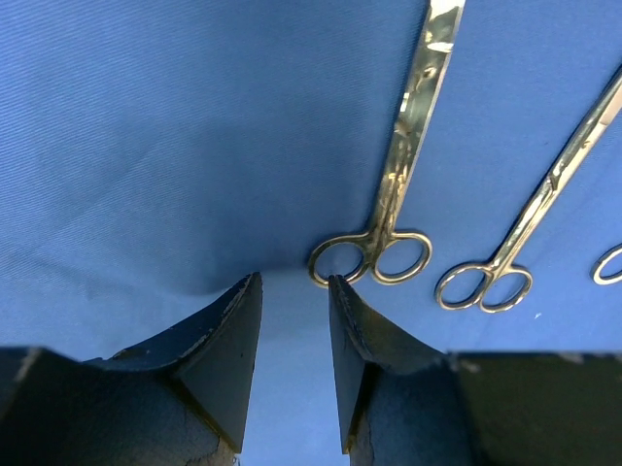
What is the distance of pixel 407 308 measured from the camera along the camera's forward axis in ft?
0.596

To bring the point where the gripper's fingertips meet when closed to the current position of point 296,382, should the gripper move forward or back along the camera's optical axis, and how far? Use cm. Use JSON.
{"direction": "forward", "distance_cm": 5.5}

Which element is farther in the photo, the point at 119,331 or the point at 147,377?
the point at 119,331

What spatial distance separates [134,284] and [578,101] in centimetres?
17.0

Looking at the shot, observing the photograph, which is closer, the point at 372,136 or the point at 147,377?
the point at 147,377

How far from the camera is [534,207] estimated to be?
15.4cm

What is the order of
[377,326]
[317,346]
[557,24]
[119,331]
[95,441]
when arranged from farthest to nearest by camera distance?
[317,346], [119,331], [557,24], [377,326], [95,441]

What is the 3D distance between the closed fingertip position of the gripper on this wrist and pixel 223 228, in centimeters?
3.6

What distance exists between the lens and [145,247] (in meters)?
0.132

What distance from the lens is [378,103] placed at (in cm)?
11.6

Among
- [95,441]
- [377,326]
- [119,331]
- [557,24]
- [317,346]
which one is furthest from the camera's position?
[317,346]

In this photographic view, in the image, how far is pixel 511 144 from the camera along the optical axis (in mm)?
135

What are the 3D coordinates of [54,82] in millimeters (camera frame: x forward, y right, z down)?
(96, -65, -40)

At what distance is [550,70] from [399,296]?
104mm

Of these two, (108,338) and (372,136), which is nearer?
(372,136)

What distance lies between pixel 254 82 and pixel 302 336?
0.385ft

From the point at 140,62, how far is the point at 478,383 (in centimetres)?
10.4

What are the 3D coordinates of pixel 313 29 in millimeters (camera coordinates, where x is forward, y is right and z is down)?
(100, 1, -55)

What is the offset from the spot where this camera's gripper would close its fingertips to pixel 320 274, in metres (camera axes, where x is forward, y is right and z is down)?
(0.007, 0.010, -0.002)

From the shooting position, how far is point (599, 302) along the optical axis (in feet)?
0.696

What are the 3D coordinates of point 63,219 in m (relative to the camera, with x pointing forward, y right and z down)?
(0.120, -0.078, -0.006)

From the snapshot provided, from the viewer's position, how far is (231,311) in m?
0.102

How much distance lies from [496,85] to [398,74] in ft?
0.111

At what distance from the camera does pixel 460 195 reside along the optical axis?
145 millimetres

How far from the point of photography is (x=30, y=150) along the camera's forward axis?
105mm

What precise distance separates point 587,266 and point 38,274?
0.240 metres

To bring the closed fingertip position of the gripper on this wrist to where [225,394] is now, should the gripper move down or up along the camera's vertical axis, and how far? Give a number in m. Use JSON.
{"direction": "down", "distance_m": 0.019}
